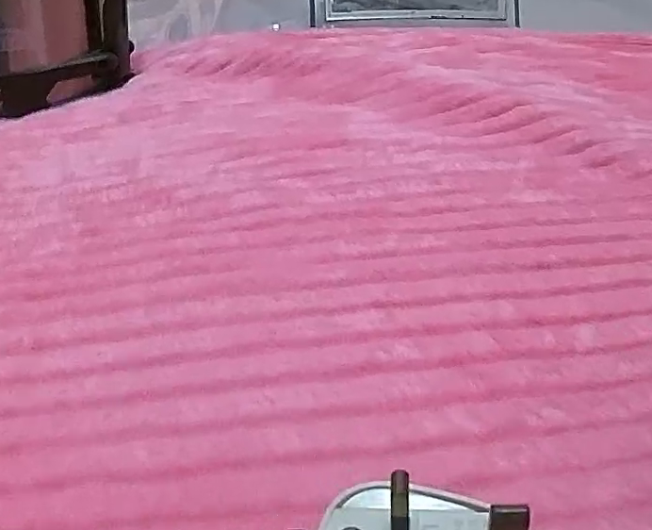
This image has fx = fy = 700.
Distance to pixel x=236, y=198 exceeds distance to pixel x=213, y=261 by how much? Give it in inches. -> 2.0
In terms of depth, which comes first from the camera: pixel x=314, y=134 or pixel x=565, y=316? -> pixel x=565, y=316
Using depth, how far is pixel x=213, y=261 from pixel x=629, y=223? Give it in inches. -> 7.5
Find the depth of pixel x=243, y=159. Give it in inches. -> 15.2
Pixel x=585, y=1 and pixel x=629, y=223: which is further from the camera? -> pixel x=585, y=1
